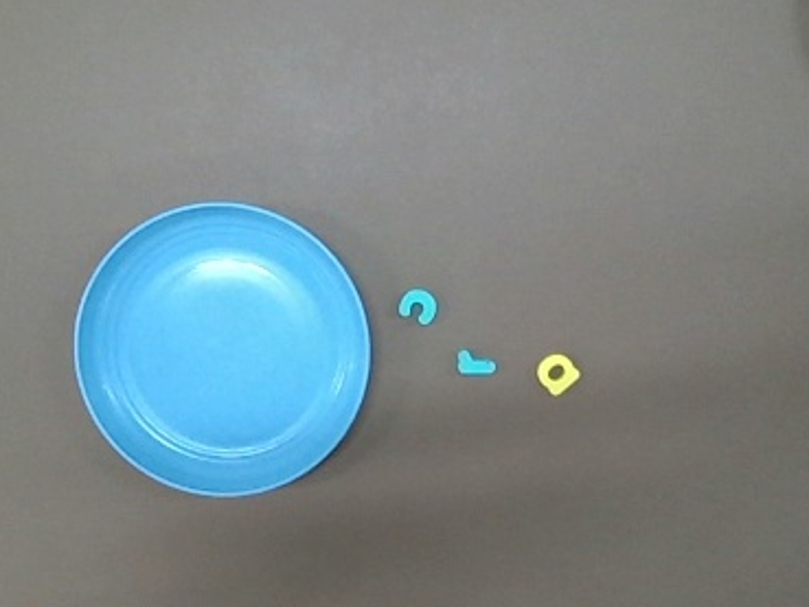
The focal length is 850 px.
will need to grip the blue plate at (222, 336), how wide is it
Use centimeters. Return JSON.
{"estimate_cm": 19.9}
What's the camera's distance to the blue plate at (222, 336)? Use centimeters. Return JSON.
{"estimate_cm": 58.5}
